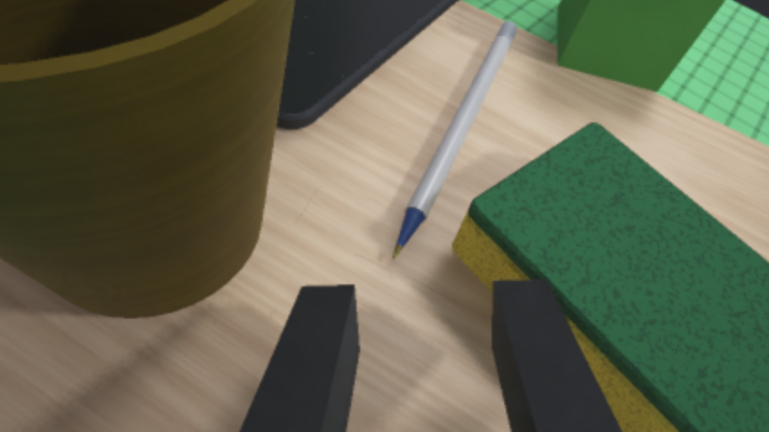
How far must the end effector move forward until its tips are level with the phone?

Around 5.0 inches forward.

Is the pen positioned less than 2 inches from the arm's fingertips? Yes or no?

no

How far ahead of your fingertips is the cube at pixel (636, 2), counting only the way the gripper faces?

4.3 inches forward.

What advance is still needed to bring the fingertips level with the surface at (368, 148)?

2.8 inches from the fingertips.

